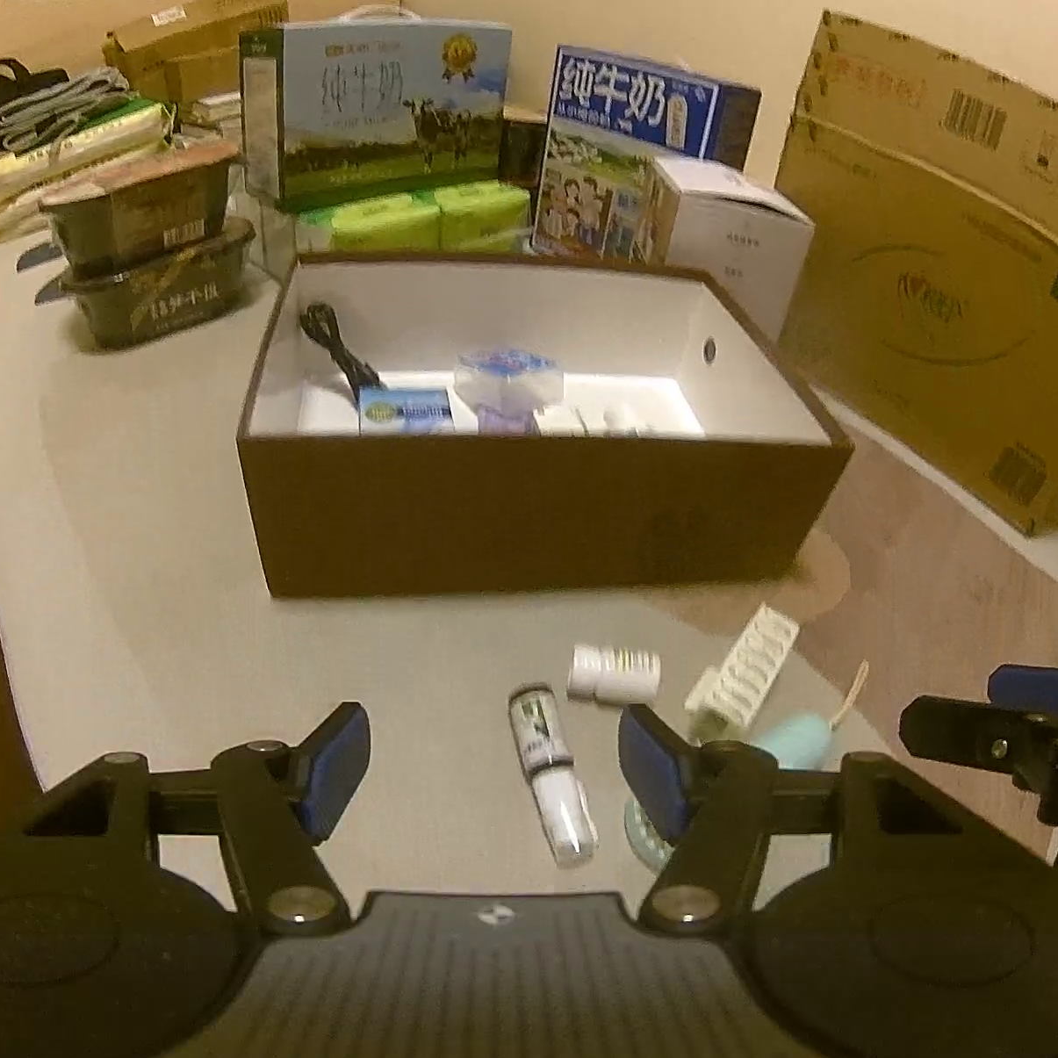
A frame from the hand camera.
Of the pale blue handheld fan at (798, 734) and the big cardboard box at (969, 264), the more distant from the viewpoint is the big cardboard box.
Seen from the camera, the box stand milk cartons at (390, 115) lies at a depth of 55.8cm.
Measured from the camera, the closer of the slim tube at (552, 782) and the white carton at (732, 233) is the slim tube.
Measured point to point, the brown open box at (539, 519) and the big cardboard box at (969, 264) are 48.3cm apart.
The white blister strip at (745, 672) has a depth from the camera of 32.0cm.
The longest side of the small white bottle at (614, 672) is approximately 4.9cm.
